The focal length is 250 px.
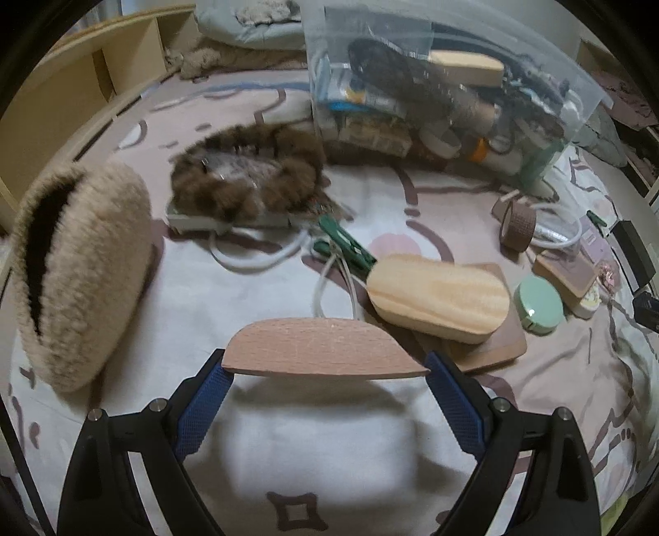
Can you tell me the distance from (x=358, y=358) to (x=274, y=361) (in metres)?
0.035

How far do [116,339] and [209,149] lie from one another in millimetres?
195

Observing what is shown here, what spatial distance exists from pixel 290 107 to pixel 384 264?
0.306 metres

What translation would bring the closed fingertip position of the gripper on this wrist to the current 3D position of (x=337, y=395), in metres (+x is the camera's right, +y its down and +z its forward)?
(0.006, 0.028, 0.001)

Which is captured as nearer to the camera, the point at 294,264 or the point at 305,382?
the point at 305,382

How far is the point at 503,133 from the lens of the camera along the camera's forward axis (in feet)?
0.639

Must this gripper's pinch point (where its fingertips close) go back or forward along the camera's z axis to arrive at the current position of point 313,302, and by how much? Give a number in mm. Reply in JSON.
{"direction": "forward", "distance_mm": 31}

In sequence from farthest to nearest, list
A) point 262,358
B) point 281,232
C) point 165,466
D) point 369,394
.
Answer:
point 281,232 > point 369,394 > point 262,358 > point 165,466

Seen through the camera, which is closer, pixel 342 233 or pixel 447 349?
pixel 447 349

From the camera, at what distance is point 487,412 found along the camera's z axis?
64 mm

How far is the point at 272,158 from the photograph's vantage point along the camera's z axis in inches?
9.30

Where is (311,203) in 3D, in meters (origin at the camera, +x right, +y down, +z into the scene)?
(-0.012, -0.059, 0.184)

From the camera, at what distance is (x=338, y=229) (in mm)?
165

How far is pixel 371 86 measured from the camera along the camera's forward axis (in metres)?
0.179

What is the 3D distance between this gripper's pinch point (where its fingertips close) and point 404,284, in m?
0.057

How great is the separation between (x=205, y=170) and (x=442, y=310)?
0.212 metres

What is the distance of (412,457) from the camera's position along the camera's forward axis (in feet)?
0.363

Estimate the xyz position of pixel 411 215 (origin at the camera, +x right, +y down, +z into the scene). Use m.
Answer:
(0.074, -0.059, 0.208)

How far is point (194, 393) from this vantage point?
0.251 feet

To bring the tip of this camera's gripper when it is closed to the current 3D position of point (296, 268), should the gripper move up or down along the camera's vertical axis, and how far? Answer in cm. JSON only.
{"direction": "up", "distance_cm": 4.5}

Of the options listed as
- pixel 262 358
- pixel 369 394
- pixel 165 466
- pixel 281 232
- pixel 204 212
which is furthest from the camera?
pixel 281 232

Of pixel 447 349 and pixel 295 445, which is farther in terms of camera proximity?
pixel 447 349

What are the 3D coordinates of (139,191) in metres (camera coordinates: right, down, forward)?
(-0.113, -0.055, 0.115)

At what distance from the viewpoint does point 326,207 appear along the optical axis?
0.637 ft

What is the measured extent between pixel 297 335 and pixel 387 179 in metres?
0.197

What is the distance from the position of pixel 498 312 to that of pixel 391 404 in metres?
0.079

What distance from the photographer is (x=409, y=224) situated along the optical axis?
20.2 centimetres
